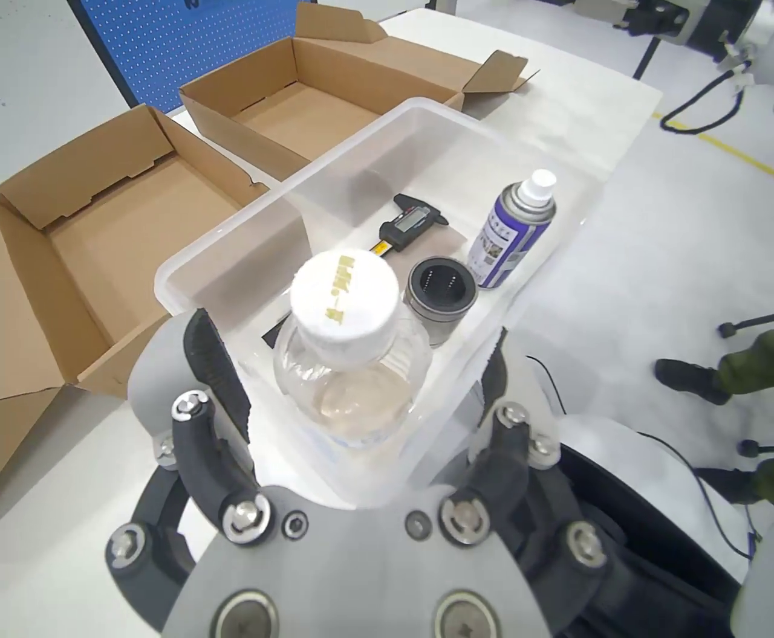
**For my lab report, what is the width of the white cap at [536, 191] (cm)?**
Approximately 2.1 centimeters.

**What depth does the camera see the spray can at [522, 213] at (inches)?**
Approximately 8.3 inches.

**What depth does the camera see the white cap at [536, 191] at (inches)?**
Approximately 7.9 inches.

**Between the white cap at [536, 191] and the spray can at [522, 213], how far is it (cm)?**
Approximately 1.6 centimeters.

